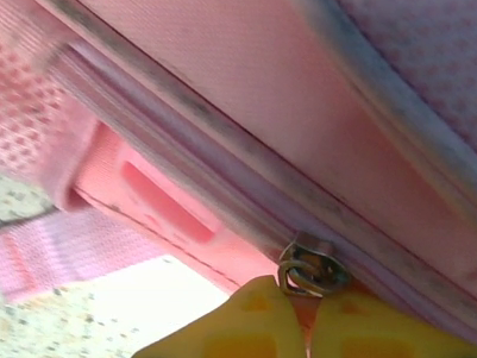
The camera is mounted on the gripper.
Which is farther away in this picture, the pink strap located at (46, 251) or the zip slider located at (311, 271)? The pink strap.
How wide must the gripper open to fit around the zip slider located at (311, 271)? Approx. 0.5 in.
